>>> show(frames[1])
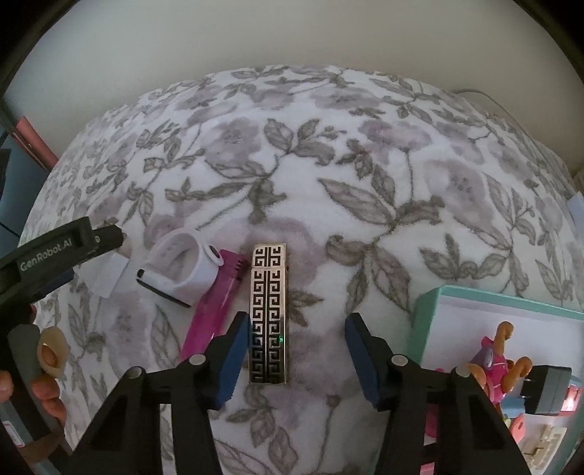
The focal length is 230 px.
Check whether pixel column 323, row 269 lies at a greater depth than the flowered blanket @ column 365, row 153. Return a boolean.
False
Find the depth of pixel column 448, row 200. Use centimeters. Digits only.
14.5
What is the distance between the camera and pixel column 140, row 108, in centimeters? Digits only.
29.0
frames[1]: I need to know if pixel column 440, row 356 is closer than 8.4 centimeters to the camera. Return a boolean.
False
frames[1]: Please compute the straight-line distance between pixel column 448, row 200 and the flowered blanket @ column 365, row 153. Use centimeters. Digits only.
7.9
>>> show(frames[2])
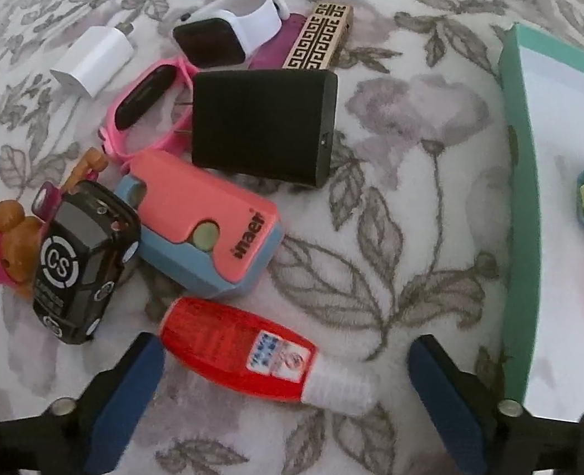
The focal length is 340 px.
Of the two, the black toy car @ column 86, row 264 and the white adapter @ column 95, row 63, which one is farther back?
white adapter
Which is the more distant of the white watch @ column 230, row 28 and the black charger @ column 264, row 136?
white watch
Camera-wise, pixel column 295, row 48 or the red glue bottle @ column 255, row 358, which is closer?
red glue bottle @ column 255, row 358
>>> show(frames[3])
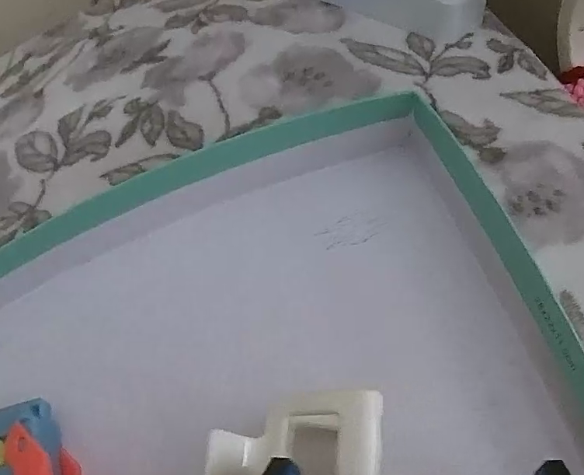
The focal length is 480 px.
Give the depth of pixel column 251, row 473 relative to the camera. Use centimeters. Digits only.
12.0
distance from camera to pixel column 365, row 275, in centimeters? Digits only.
18.1
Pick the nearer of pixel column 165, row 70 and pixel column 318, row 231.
pixel column 318, row 231
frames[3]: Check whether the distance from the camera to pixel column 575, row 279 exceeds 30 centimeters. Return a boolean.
False
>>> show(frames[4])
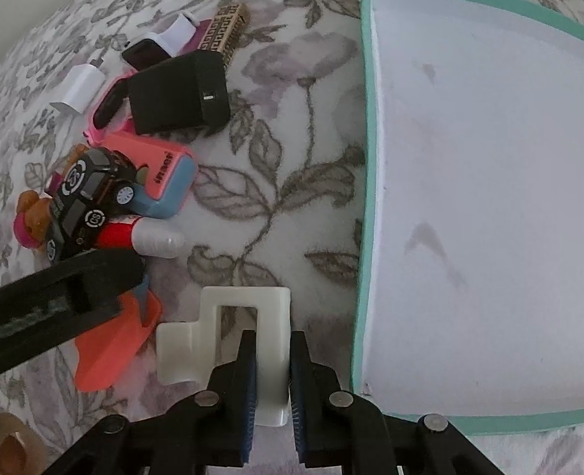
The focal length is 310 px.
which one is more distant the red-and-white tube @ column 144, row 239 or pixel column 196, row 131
pixel column 196, row 131
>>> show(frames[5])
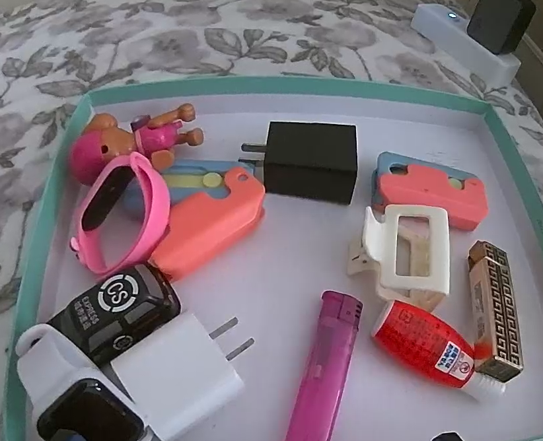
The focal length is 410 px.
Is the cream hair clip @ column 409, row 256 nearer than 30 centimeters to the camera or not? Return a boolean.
True
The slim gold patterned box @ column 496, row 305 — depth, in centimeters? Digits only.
17.9
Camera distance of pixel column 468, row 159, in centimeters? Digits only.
27.9
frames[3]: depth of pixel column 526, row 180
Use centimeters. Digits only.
19.8
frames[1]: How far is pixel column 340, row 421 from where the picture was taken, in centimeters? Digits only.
10.5
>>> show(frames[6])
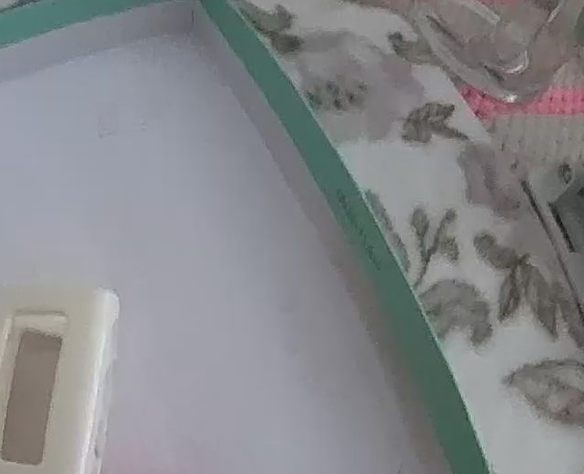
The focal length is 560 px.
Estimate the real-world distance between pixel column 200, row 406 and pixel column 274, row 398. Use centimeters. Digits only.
2.2
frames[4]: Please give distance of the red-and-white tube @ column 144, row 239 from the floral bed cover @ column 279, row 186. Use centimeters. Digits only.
7.2
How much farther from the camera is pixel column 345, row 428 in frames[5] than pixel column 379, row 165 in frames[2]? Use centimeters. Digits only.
2.8
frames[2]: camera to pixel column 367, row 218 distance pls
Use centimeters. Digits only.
13.5
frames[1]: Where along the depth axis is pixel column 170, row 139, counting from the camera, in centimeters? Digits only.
21.4
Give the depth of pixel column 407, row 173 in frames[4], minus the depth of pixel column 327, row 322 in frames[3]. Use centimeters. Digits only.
-3.8
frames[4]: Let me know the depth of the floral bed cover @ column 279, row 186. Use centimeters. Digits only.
15.1
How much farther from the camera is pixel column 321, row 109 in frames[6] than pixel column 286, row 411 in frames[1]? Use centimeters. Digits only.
10.5
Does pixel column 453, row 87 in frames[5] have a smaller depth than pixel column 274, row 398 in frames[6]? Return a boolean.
False
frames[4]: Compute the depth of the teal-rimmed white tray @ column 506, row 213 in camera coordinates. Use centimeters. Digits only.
12.0
